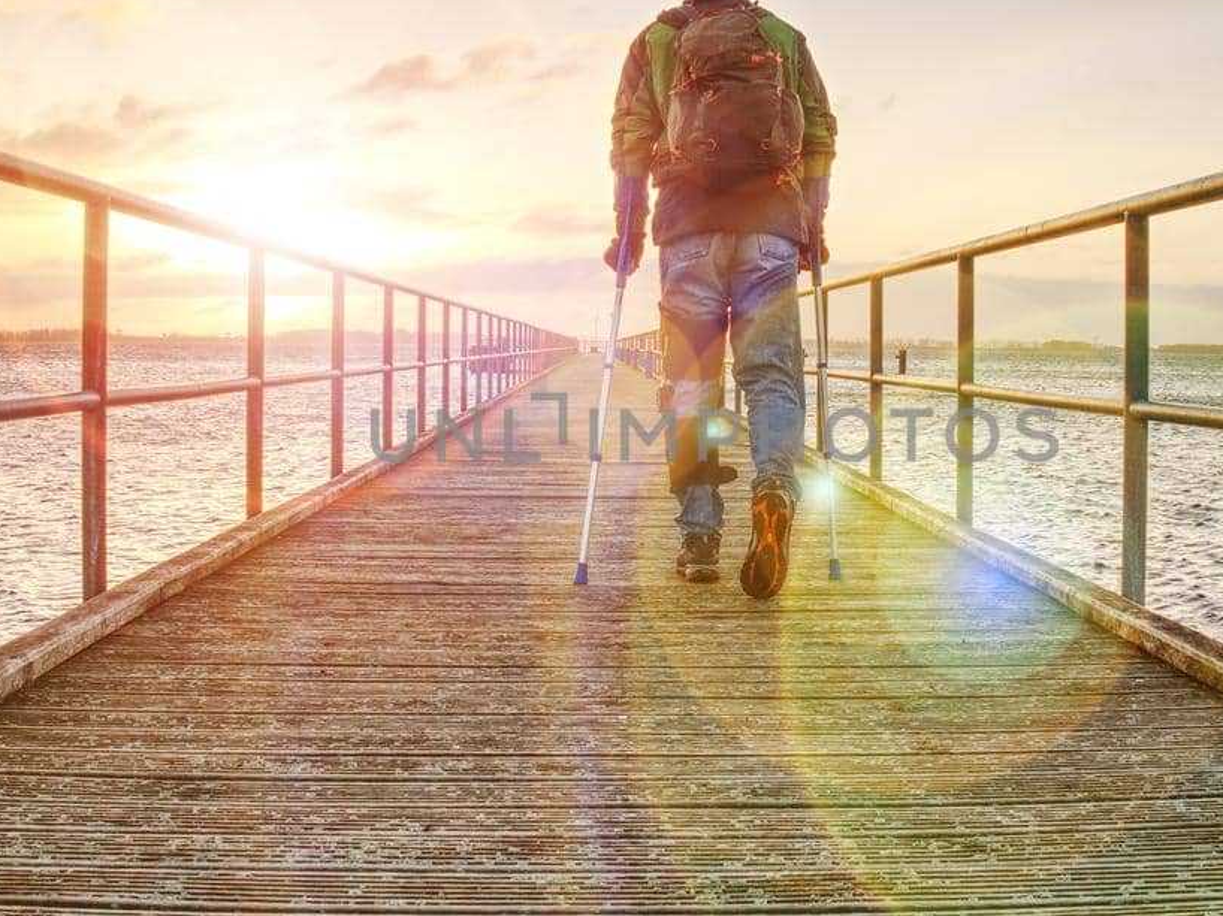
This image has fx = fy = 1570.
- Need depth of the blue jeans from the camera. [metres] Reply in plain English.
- Roughly 4.31 m.
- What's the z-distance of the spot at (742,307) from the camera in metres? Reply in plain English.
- The spot at (742,307) sits about 4.27 m away.
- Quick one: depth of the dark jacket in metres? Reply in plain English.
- Roughly 4.25 m.
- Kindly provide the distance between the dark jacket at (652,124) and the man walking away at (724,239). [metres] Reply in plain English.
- The distance is about 0.38 m.
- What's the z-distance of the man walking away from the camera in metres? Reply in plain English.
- It's about 4.20 m away.
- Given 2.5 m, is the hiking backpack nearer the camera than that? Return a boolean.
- False
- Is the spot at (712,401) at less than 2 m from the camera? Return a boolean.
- False
